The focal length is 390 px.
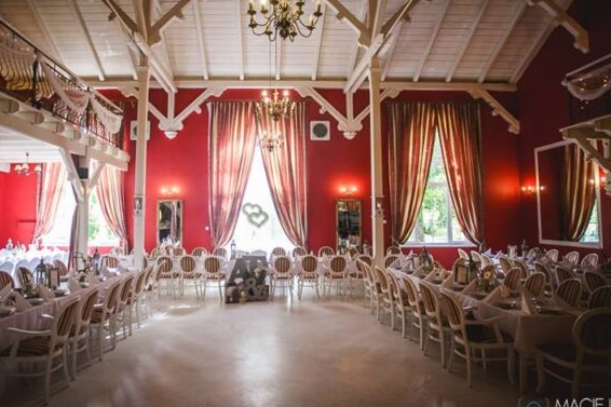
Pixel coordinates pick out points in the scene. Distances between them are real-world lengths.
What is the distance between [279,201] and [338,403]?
7944 mm

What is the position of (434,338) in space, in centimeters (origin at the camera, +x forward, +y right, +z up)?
(590, 180, -191)

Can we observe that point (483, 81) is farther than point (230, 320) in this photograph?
Yes

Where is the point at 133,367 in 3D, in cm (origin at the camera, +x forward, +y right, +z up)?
(461, -208, -197)

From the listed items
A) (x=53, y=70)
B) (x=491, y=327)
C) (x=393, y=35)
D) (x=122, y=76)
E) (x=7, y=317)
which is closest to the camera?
(x=7, y=317)

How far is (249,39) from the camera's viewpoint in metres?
10.2

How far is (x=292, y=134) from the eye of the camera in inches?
456

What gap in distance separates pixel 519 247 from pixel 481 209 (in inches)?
56.2

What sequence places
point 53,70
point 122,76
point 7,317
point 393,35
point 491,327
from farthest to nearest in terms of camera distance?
point 122,76 > point 393,35 > point 53,70 > point 491,327 > point 7,317

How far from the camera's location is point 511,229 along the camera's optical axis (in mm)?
12238

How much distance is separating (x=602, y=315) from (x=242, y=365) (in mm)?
3668

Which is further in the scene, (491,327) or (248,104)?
(248,104)

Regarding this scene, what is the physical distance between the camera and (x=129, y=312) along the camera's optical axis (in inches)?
236

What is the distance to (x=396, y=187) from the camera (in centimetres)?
1184

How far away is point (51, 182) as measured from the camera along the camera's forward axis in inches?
444

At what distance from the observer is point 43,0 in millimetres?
8448

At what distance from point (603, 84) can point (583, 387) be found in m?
5.73

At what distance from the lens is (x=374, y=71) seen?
30.0 ft

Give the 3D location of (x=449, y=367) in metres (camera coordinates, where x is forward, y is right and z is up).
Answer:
(4.85, 1.65, -1.90)

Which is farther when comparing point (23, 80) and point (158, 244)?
point (158, 244)

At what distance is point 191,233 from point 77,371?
23.1 ft

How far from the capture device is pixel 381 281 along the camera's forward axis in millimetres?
6994

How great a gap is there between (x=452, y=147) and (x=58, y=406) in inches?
449
